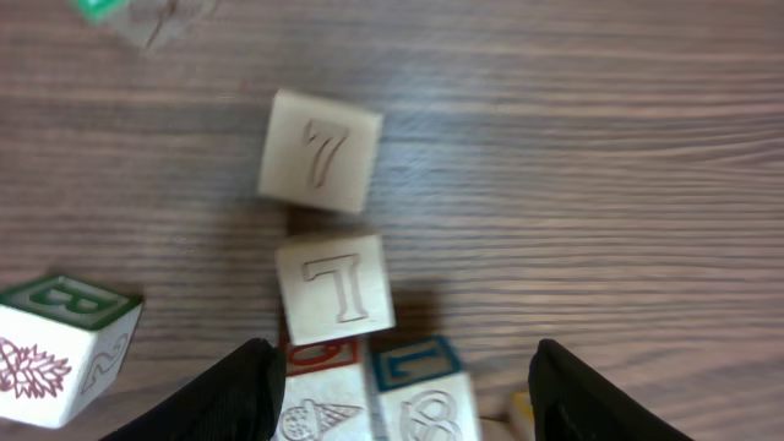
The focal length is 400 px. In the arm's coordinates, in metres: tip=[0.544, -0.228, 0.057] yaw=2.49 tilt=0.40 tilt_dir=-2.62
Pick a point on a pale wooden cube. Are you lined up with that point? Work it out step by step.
Pale wooden cube: pixel (322, 132)
Where the gripper would land: (376, 323)
Gap right in the image ≈ -0.016 m
Gap up in the image ≈ 0.057 m
Image right, in the arm's axes = (cos(yaw), sin(yaw)) = (cos(2.49), sin(2.49)) = (-0.795, 0.606)
Image up, in the arm's axes = (-sin(yaw), cos(yaw)) = (-0.606, -0.795)
Move = gap right * image right + gap up * image up = -0.016 * (-0.795, 0.606) + 0.057 * (-0.606, -0.795) = (-0.022, -0.055) m
Target = tip + move = (0.544, -0.228) + (-0.022, -0.055) = (0.522, -0.283) m
Length of the move = sqrt((-0.022)^2 + (-0.055)^2) = 0.059 m
Lined up (within 0.02 m)? 0.059 >= 0.02, so no
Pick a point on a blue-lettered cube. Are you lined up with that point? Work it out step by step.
Blue-lettered cube: pixel (425, 391)
Where the gripper would land: (376, 323)
Gap right in the image ≈ 0.016 m
Gap up in the image ≈ -0.022 m
Image right, in the arm's axes = (cos(yaw), sin(yaw)) = (cos(2.49), sin(2.49)) = (-0.795, 0.606)
Image up, in the arm's axes = (-sin(yaw), cos(yaw)) = (-0.606, -0.795)
Move = gap right * image right + gap up * image up = 0.016 * (-0.795, 0.606) + (-0.022) * (-0.606, -0.795) = (0.001, 0.027) m
Target = tip + move = (0.544, -0.228) + (0.001, 0.027) = (0.545, -0.201) m
Length of the move = sqrt(0.001^2 + 0.027^2) = 0.027 m
Lined up (within 0.02 m)? 0.027 >= 0.02, so no
